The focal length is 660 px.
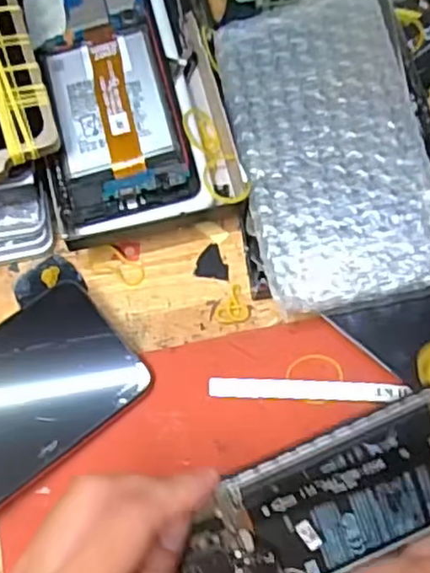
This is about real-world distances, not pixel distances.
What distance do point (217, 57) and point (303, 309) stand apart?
0.154 metres

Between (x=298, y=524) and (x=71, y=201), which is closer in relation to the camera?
(x=298, y=524)

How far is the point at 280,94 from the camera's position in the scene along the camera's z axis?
370 millimetres

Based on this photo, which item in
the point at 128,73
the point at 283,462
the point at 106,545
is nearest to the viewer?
the point at 106,545

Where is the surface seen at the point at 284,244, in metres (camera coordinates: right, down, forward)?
(0.035, -0.021, 0.341)

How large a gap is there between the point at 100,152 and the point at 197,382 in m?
0.131

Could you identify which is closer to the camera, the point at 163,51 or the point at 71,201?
the point at 71,201

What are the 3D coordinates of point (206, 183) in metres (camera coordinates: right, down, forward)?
(-0.005, -0.054, 0.354)

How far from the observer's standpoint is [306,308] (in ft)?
1.088

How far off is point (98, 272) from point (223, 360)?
8.7 centimetres

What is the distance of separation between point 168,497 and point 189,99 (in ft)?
0.735

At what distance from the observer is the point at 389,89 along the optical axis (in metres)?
0.358

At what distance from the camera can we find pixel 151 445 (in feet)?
1.075

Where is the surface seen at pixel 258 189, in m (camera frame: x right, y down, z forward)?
(0.022, -0.050, 0.354)

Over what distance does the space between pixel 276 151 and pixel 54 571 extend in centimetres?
23.6

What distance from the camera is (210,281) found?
1.205 feet

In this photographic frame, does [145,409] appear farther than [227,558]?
Yes

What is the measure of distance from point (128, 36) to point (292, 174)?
12.0 cm

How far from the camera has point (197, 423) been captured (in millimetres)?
334

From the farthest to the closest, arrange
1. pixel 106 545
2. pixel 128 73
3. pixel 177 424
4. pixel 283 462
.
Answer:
pixel 128 73 > pixel 177 424 > pixel 283 462 > pixel 106 545

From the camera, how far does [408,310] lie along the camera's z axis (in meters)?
0.336

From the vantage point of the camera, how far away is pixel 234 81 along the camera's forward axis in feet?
1.240

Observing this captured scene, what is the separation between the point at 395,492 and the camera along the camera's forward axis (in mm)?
297
